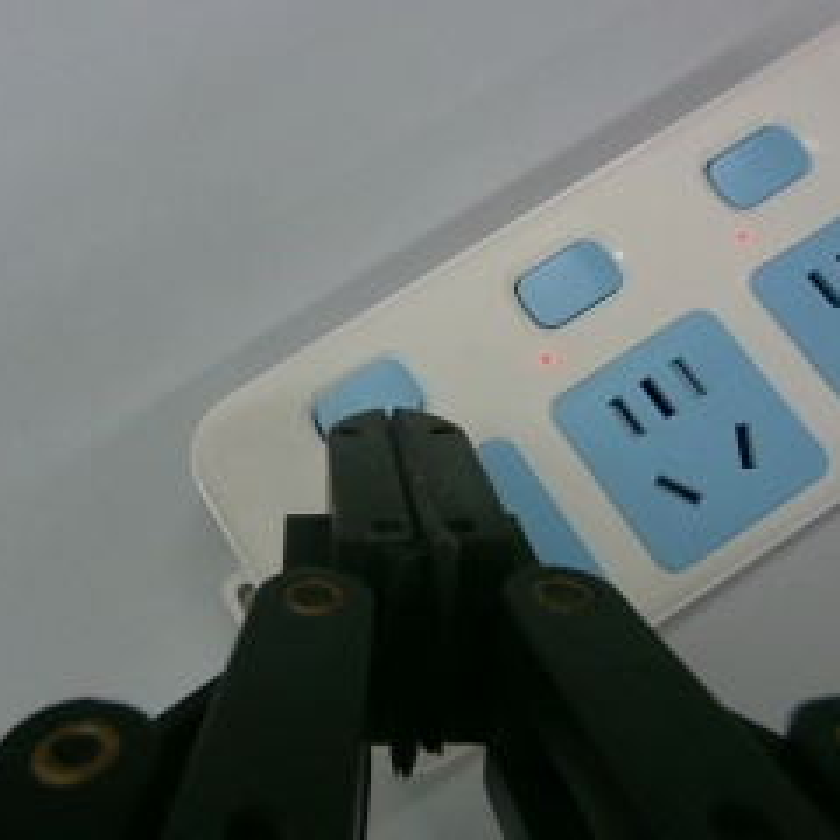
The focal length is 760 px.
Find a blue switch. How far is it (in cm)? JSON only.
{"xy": [764, 162], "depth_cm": 13.8}
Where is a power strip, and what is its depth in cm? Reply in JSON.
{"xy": [719, 334], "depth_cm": 13.0}
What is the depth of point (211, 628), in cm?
15.5
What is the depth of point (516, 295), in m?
0.135
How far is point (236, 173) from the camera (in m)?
0.179
